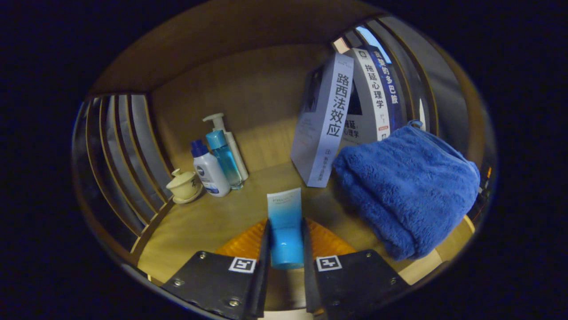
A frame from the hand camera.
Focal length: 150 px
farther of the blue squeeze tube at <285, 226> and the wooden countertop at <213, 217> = The wooden countertop
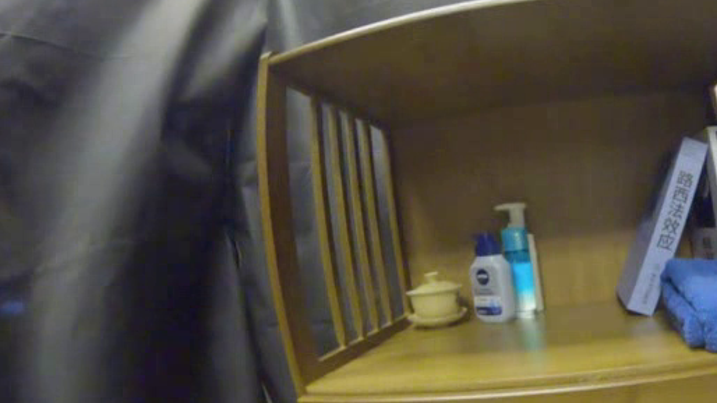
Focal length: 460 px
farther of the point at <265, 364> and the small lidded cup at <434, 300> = The point at <265, 364>
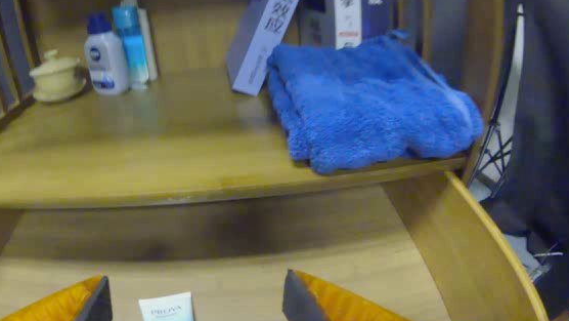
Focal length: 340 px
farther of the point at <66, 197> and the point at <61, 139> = The point at <61, 139>
